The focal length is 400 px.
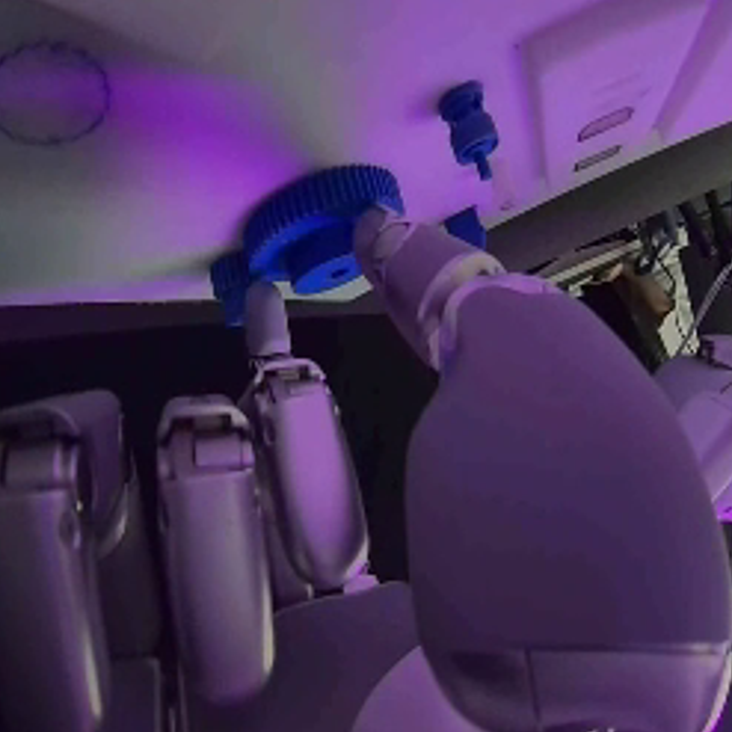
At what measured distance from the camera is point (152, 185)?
3.51 inches

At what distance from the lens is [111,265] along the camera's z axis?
0.115 meters

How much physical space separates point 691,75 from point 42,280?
9.09 inches

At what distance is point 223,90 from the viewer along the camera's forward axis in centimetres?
7.2

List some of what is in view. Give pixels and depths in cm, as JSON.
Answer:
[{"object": "gear", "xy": [318, 226], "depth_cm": 12.6}, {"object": "small blue peg", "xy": [469, 125], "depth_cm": 10.0}]

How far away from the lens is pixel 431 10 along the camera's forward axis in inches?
2.73

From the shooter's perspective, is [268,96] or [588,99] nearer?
[268,96]

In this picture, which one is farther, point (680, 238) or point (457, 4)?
point (680, 238)

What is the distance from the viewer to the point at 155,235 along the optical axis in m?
0.112

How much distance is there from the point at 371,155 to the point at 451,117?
0.093 ft

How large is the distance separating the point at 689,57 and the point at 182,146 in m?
0.161

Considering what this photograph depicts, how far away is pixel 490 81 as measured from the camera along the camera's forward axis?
99 millimetres

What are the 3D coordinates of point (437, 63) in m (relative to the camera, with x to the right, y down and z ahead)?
(0.017, -0.060, 0.087)

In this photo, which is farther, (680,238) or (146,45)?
(680,238)

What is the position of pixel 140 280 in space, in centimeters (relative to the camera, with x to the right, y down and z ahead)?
(-8.5, -2.6, 13.5)

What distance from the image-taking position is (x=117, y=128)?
0.220ft

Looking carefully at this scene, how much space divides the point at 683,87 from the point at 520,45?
88 millimetres

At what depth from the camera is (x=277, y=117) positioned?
3.41 inches
